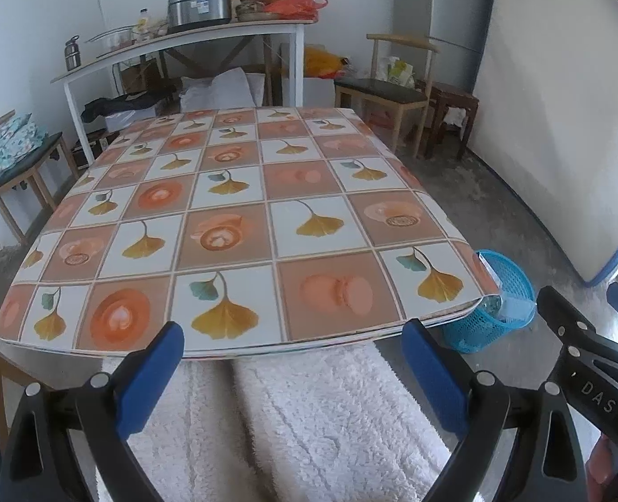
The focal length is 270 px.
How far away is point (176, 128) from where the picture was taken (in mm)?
538

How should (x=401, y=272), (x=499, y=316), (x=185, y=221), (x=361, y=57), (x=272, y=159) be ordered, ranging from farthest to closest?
(x=361, y=57) > (x=499, y=316) > (x=272, y=159) > (x=185, y=221) > (x=401, y=272)

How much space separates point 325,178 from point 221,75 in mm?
1440

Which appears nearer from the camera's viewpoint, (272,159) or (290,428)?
(290,428)

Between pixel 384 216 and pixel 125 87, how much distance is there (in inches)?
79.19

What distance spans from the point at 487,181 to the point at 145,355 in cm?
182.4

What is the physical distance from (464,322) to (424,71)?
5.836 ft

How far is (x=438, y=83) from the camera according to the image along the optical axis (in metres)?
1.368

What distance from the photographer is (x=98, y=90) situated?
1382 millimetres

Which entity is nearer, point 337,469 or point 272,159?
point 337,469

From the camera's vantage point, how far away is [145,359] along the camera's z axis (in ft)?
0.247

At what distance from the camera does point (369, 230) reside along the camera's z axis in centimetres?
29.2

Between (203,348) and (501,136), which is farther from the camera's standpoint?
(501,136)

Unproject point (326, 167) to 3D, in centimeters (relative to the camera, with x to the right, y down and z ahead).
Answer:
(2.7, -12.5, 39.4)

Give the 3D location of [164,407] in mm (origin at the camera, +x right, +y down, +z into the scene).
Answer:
(-112, 124, 167)

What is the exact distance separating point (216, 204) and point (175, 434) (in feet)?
0.859

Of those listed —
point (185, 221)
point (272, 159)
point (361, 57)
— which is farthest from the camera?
point (361, 57)

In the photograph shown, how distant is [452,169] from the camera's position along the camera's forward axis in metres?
1.442

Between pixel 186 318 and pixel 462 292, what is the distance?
0.254 meters

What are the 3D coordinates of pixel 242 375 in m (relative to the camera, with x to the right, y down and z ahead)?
(-0.063, 0.121, 0.238)

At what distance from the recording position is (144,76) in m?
1.333

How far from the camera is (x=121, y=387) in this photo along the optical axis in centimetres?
5.9

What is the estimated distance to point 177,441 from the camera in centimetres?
15.7
